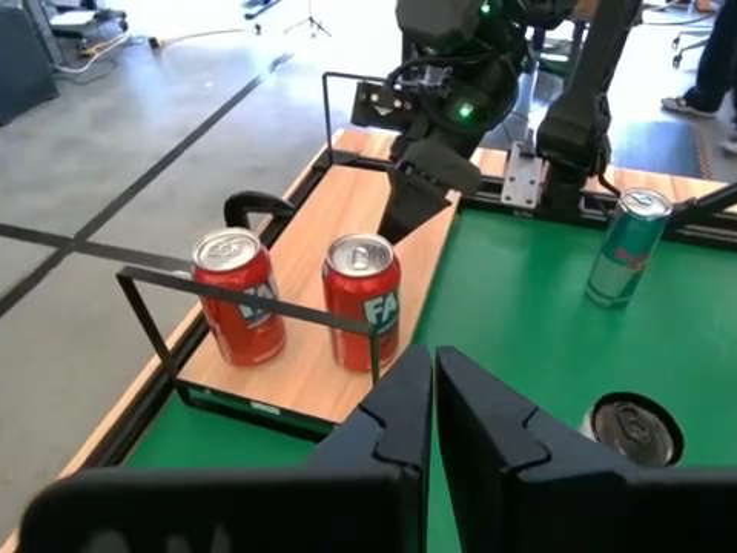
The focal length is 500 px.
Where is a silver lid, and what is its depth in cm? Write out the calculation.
Position in the image: (361, 252)
Endpoints: (327, 255), (393, 255)
Apparent size = 393 - 327 = 66 px
Physical size ~ 5.4 cm
Depth = focal length * physical size / apparent size = 500 * 5.4 / 66 = 40.9 cm
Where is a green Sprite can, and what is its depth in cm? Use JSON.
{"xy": [642, 215], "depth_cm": 51.2}
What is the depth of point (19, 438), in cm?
137.8
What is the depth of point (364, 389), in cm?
45.9
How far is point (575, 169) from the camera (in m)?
0.666
